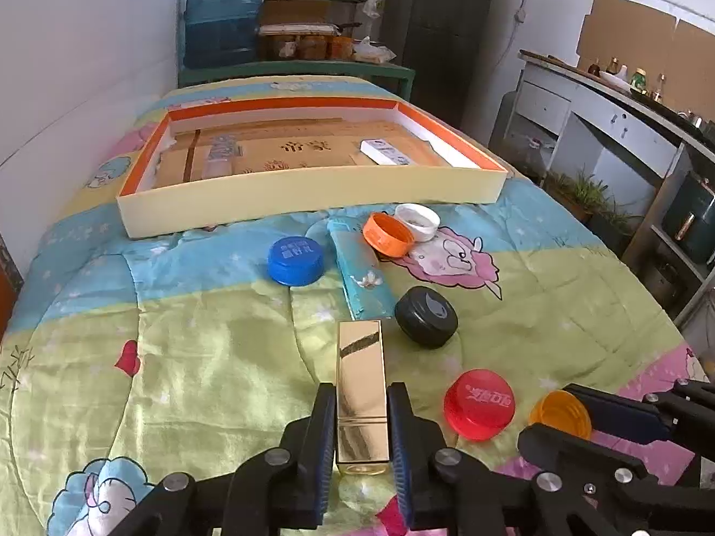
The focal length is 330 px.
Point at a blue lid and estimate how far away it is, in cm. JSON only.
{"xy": [296, 262], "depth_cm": 16.6}
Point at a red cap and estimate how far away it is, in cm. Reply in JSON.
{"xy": [480, 401], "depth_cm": 12.3}
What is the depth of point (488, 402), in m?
0.124
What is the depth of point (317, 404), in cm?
10.5
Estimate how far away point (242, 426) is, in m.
0.115
